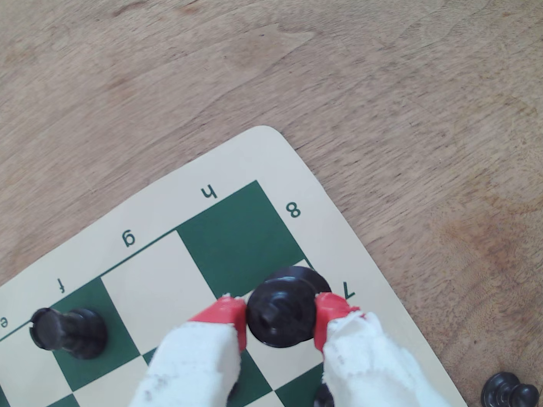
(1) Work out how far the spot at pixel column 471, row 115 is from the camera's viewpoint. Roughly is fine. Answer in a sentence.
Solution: I'd say 0.20 meters.
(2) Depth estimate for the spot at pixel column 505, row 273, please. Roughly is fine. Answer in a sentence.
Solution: Its depth is about 0.17 meters.
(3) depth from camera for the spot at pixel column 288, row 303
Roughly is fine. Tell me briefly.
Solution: Looks like 0.13 meters.
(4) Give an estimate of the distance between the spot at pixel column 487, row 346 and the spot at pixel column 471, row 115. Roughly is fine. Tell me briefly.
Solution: Close to 0.10 meters.
